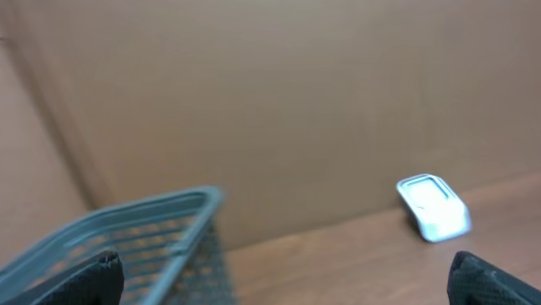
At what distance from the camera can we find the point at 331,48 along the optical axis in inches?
26.23

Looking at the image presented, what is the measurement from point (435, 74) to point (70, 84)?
82.2 cm

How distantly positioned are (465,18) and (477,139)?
269mm

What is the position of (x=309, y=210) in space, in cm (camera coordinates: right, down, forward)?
(10.0, 14.6, 78.5)

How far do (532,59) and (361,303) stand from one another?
0.629 meters

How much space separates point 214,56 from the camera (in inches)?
27.02

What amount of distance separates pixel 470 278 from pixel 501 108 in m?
0.781

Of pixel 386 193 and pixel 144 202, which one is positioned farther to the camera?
pixel 386 193

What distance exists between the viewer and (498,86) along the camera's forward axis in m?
0.672

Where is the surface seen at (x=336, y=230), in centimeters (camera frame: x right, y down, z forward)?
(16.0, 18.8, 74.6)

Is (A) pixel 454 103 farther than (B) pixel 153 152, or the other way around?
(B) pixel 153 152

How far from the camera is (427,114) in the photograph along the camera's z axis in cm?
69.9

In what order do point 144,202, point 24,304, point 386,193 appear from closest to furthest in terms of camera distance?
point 24,304 → point 144,202 → point 386,193

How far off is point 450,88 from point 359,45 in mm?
227

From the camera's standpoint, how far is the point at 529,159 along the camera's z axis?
71.7cm

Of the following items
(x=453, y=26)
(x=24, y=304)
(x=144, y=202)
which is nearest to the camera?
(x=24, y=304)

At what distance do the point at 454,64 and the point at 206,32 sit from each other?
21.33 inches

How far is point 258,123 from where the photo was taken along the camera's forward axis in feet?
2.380

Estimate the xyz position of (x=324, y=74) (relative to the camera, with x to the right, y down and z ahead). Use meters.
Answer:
(0.118, -0.170, 0.683)

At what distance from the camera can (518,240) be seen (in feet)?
1.771

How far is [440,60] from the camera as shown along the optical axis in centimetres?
66.1

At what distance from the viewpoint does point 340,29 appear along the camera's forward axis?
2.143 feet

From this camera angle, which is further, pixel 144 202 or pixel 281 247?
pixel 281 247
